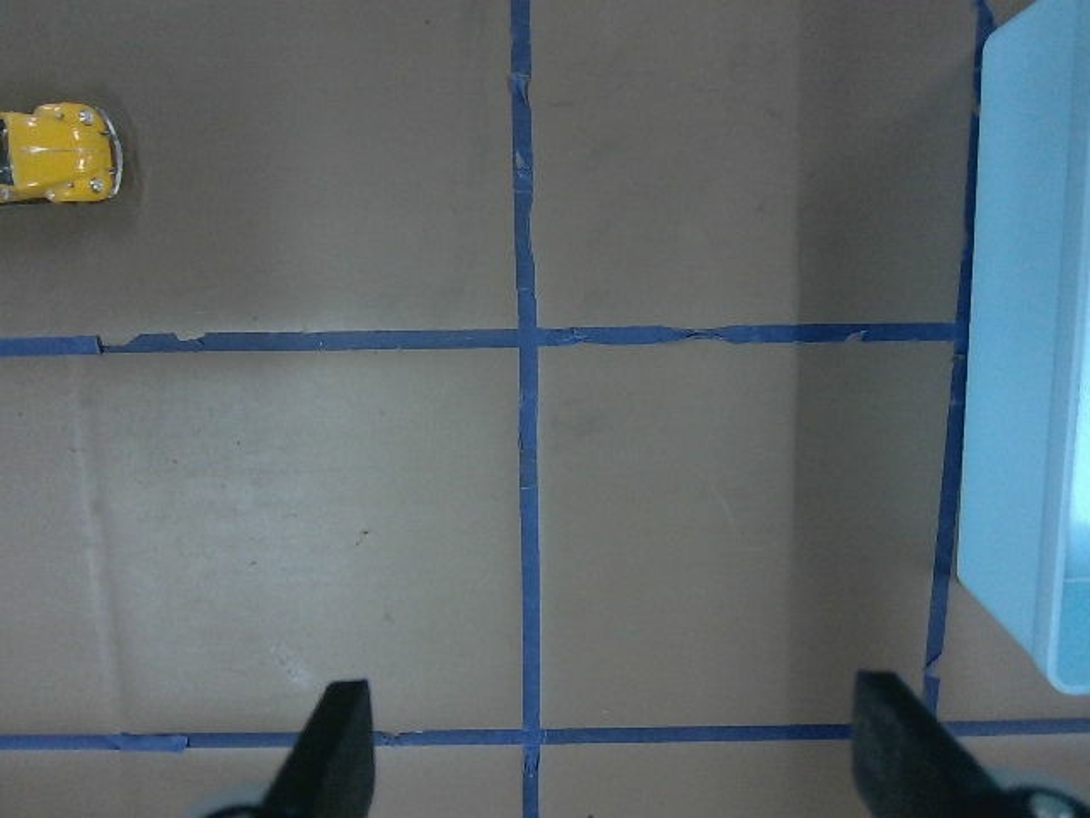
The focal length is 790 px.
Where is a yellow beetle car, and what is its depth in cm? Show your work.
Location: (58, 149)
Edges: (61, 103), (61, 201)
Size in pixels = 201 - 103 = 98 px
True size ~ 4.7 cm
Distance from the camera = focal length * true size / size in pixels = 790 * 4.7 / 98 = 37.9 cm
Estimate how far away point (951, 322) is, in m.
0.431
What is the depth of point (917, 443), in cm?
44.4
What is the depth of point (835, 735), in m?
0.478
